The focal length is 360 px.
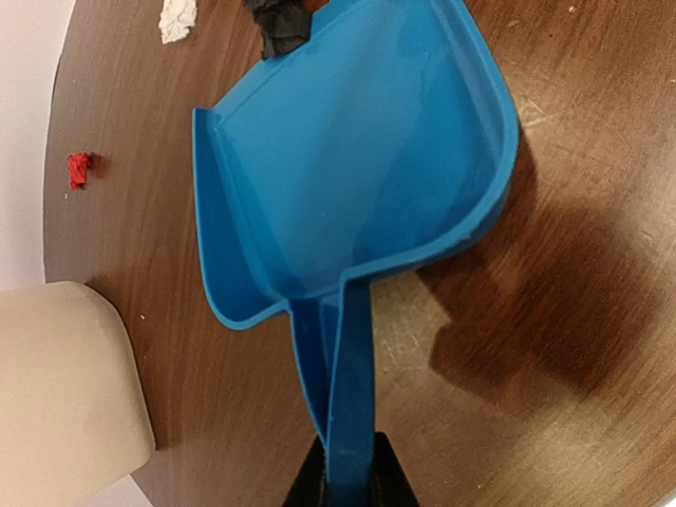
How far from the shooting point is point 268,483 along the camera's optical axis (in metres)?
0.188

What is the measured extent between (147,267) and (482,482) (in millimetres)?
231

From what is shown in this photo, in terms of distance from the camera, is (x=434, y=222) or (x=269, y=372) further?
(x=269, y=372)

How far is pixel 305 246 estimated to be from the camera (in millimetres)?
126

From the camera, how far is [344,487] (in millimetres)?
66

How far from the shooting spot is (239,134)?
0.142 m

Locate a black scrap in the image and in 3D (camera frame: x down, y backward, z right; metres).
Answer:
(281,30), at (-0.091, -0.117, -0.026)

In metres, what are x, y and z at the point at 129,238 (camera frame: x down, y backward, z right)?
(-0.019, -0.228, -0.160)

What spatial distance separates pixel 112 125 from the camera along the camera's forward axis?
228 mm

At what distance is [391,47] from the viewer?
100mm

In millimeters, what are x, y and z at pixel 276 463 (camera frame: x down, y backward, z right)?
(113, -178, -40)

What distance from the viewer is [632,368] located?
8.0 centimetres

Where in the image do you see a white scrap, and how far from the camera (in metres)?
(177,18), 0.165 metres

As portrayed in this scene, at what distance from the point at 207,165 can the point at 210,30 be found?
0.270 ft

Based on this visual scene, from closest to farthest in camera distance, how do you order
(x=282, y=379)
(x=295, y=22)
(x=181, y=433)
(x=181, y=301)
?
1. (x=295, y=22)
2. (x=282, y=379)
3. (x=181, y=301)
4. (x=181, y=433)

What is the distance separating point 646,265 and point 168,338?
25.4 centimetres

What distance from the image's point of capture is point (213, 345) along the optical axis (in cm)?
18.6

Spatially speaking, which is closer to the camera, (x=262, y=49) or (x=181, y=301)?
(x=262, y=49)

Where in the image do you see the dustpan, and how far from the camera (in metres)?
(360, 170), 0.112 metres

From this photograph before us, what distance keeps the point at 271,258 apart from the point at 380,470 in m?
0.088
